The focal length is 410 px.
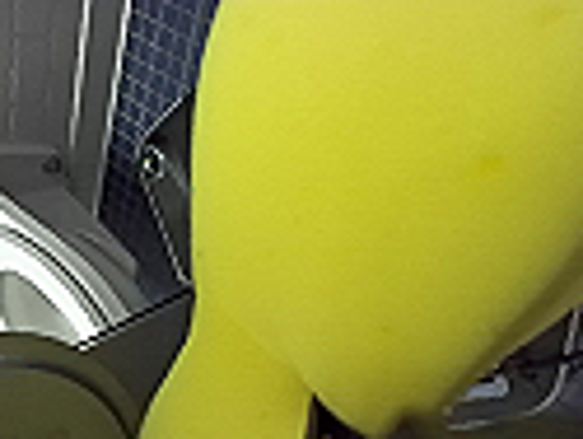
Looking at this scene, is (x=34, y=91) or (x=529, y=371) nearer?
(x=529, y=371)

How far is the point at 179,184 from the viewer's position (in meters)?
0.66

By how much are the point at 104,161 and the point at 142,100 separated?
0.795 ft

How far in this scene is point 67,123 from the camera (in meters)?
1.03

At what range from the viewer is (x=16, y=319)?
84.8 cm

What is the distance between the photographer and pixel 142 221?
1.20m

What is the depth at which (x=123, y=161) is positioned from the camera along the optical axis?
1163mm

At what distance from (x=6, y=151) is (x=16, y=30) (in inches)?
10.63

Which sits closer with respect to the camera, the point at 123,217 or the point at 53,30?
the point at 53,30

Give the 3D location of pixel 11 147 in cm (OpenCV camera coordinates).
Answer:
(-66.4, -17.2, 94.9)

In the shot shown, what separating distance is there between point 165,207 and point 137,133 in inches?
20.03

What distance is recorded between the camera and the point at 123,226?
1239mm

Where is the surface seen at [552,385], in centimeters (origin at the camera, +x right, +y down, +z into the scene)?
(26.4, 16.8, 41.3)

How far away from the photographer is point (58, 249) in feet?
2.36

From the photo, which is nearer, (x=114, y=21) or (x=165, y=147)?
(x=165, y=147)

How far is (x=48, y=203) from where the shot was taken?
3.253 ft

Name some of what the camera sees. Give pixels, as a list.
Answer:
- sponge (426,198)

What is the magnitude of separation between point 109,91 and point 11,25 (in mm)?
282
